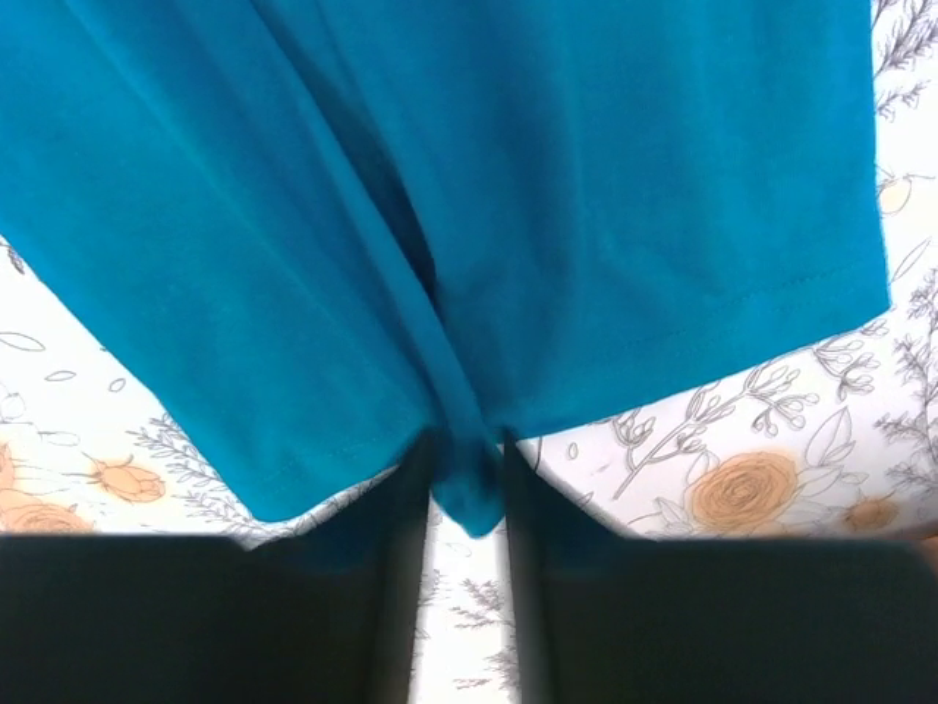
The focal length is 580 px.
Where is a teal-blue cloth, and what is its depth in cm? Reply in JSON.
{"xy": [349, 223], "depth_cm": 13.3}
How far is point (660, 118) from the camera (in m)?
0.131
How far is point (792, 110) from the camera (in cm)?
13.2
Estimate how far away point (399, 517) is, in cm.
8.6
